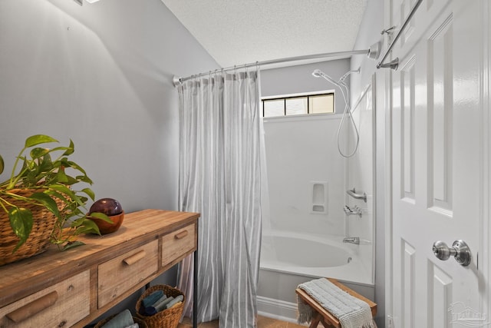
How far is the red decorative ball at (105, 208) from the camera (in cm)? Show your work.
Opposite edges: (88, 210), (123, 210)
True size ≈ 15.1 cm
Size in pixels = 123 - 88 = 35 px
Focal length ≈ 220 px
Depth = focal length · true size / size in pixels = 220 · 15.1 / 35 = 94.9 cm
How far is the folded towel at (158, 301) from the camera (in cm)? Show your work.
Opposite edges: (152, 306), (166, 295)
True size ≈ 11.1 cm
Size in pixels = √((166 - 152)² + (306 - 295)²) = 18 px
Depth = focal length · true size / size in pixels = 220 · 11.1 / 18 = 135.7 cm
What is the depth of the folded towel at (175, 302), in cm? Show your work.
Opposite edges: (166, 306), (183, 297)
True size ≈ 12.1 cm
Size in pixels = √((183 - 166)² + (306 - 297)²) = 19 px
Depth = focal length · true size / size in pixels = 220 · 12.1 / 19 = 140.1 cm
